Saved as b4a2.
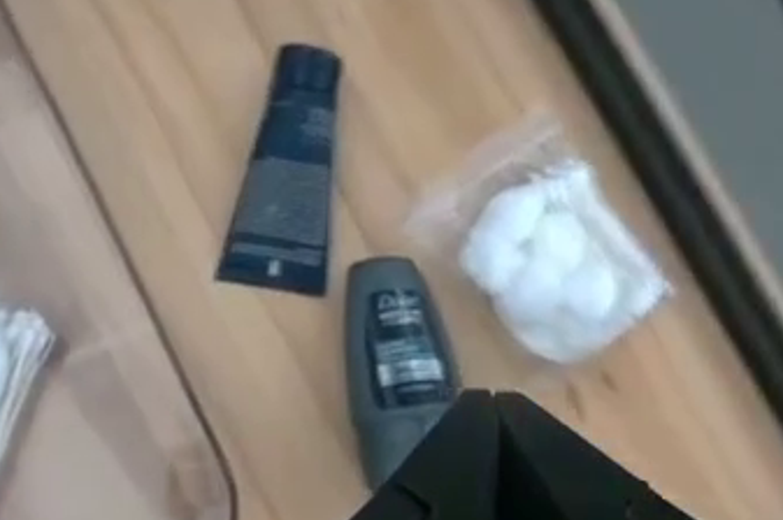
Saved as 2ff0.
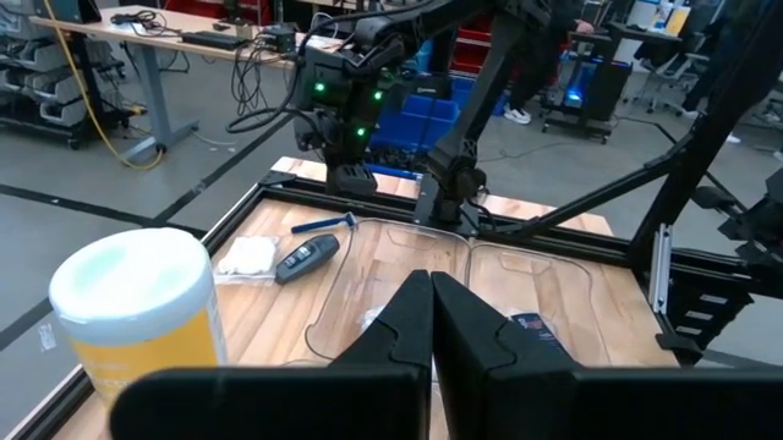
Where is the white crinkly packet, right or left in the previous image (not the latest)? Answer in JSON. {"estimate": "right"}
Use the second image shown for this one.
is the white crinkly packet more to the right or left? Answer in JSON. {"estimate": "left"}
